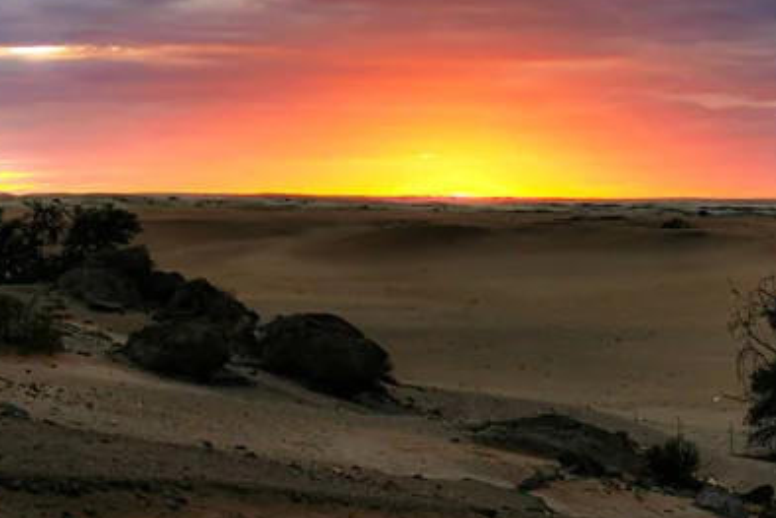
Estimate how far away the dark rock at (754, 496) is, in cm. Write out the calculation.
Edge pixels: (739, 495), (774, 495)
True span ≈ 35.4 cm
Span in the image = 774 - 739 = 35 px
Focal length ≈ 1420 px
Distance = focal length · true span / span in the image = 1420 · 35.4 / 35 = 1436.2 cm
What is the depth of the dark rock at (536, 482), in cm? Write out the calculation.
Edge pixels: (516, 487), (560, 472)
True span ≈ 42.4 cm
Span in the image = √((560 - 516)² + (487 - 472)²) = 46 px
Distance = focal length · true span / span in the image = 1420 · 42.4 / 46 = 1308.9 cm
